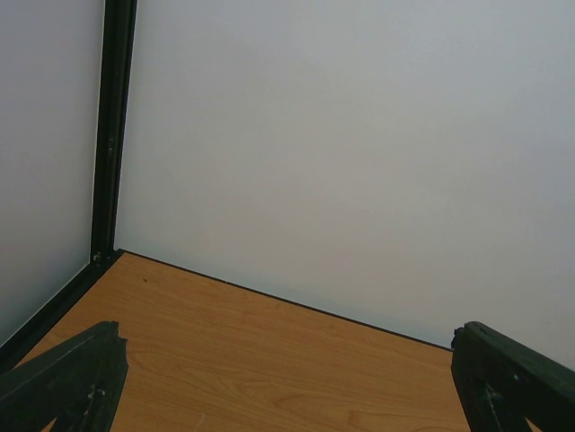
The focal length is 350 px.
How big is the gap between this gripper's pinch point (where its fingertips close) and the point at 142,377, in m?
0.420

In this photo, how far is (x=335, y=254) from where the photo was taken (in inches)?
24.78

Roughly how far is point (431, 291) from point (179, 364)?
453 mm

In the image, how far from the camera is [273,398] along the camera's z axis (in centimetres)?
46.9

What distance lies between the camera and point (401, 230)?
0.600 metres

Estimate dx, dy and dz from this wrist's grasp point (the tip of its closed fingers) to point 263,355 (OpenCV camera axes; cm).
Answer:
(-3.3, 17.3, 43.1)

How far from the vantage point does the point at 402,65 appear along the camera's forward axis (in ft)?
1.618

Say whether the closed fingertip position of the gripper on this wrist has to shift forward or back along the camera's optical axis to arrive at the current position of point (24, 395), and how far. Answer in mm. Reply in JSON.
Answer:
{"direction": "back", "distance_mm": 35}

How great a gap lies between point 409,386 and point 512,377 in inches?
22.39

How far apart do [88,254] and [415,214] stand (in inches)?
22.92

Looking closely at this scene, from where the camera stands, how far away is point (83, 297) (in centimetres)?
51.6

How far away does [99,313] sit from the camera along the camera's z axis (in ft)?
1.643

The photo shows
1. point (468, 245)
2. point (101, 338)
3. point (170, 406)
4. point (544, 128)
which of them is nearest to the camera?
point (101, 338)

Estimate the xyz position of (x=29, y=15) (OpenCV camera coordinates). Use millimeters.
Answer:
(-261, -205, 355)

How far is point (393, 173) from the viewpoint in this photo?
559mm

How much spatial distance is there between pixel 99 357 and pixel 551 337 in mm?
833

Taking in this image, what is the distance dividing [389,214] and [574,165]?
28.4 cm

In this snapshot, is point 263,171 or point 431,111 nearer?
point 431,111

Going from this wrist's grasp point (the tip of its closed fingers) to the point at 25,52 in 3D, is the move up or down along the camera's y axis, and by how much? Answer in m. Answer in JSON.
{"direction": "up", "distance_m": 0.207}

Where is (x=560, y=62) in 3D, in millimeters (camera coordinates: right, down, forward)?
(377, -211, 476)

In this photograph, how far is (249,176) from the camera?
1.906 feet

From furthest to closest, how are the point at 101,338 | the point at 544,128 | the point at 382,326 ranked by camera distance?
the point at 382,326 > the point at 544,128 > the point at 101,338

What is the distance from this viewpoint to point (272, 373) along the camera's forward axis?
0.502 m

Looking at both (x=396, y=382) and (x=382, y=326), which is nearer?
(x=396, y=382)

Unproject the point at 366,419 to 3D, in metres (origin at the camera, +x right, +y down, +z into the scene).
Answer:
(0.113, 0.281, 0.483)

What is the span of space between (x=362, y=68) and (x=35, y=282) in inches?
21.97

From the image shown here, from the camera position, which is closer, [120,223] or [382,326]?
[120,223]
